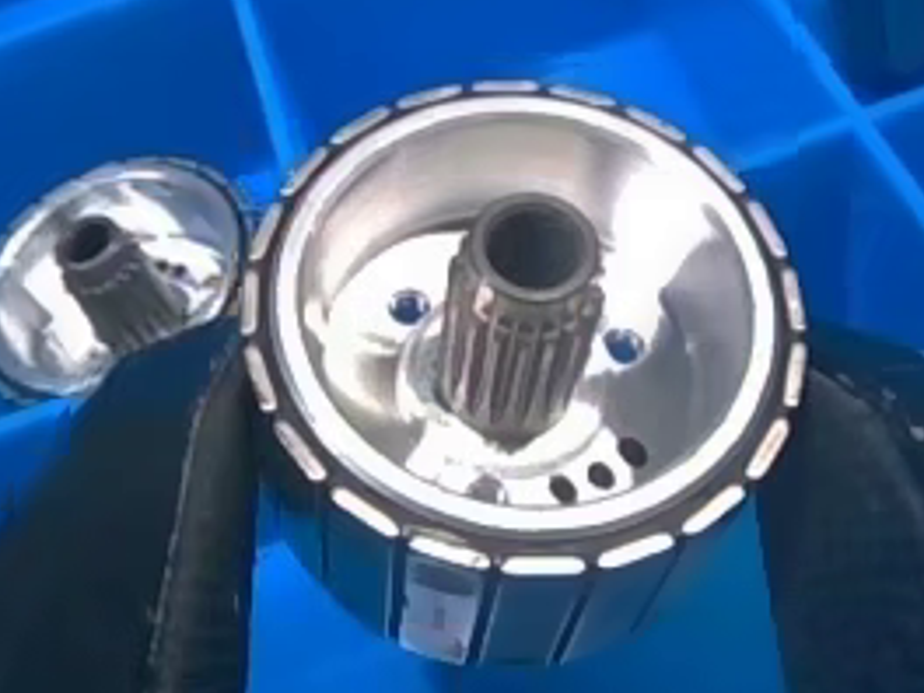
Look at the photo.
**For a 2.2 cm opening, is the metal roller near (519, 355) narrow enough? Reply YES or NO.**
NO

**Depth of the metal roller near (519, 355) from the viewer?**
The camera is 9.3 cm from the metal roller near (519, 355).

